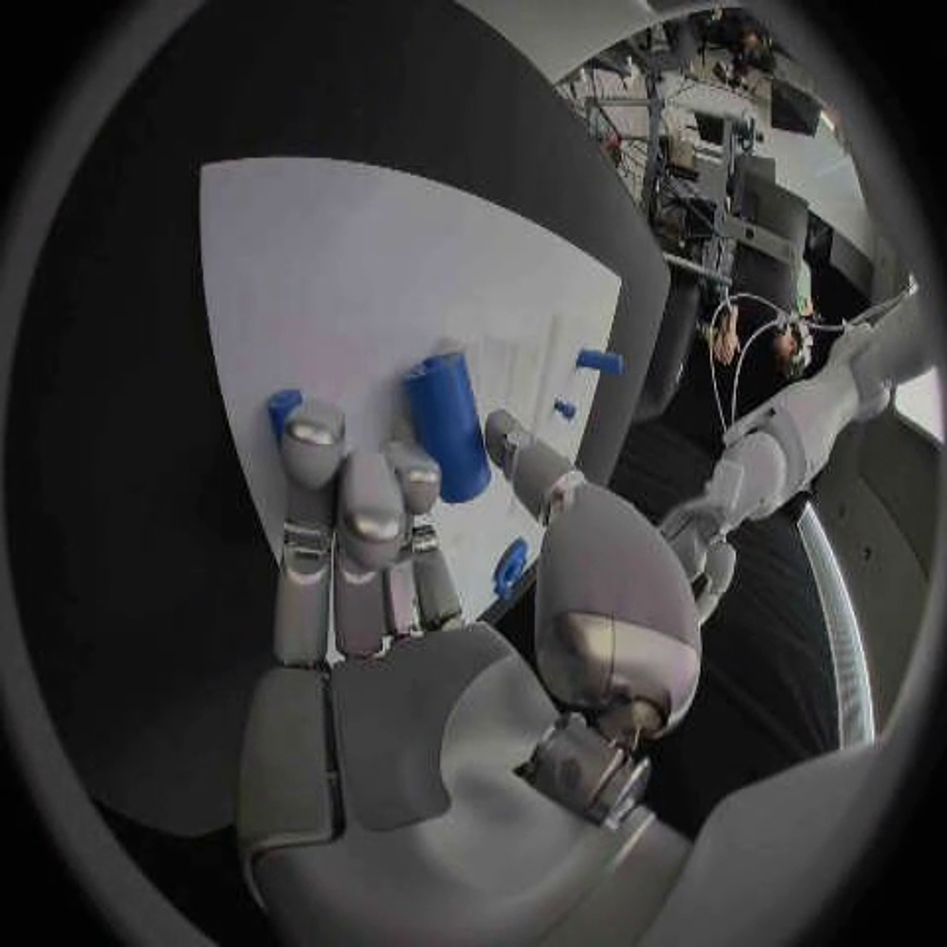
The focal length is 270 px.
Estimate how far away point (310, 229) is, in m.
0.072
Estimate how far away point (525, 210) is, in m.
0.135
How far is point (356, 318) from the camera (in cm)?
9.9
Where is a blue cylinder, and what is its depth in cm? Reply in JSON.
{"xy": [438, 389], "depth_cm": 11.6}
